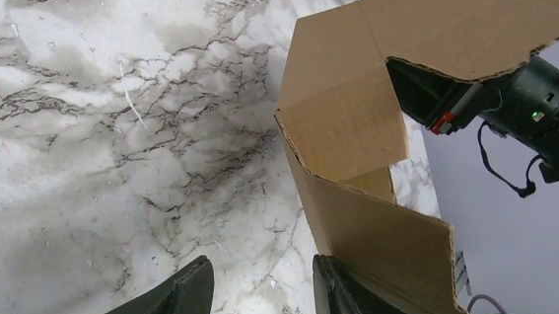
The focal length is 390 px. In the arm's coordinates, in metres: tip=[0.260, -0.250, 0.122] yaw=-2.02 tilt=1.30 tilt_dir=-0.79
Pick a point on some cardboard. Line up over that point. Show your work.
Cardboard: pixel (467, 27)
Spot straight below the gripper: (262, 263)
Error right in the picture ≈ 0.009 m
Error up in the picture ≈ 0.070 m
Picture right, in the arm's axes = (cos(yaw), sin(yaw)) = (cos(-2.02), sin(-2.02)) = (-0.434, -0.901)
Picture up, in the arm's axes = (-sin(yaw), cos(yaw)) = (0.901, -0.434)
Move = error right × picture right + error up × picture up = 0.009 × (-0.434, -0.901) + 0.070 × (0.901, -0.434) = (0.059, -0.038) m
Goal = tip + move = (0.260, -0.250) + (0.059, -0.038) = (0.319, -0.288) m
Distance to move = √(0.059² + (-0.038)²) = 0.070 m
Lined up to begin with (within 0.02 m)? 0.070 ≥ 0.02, so no
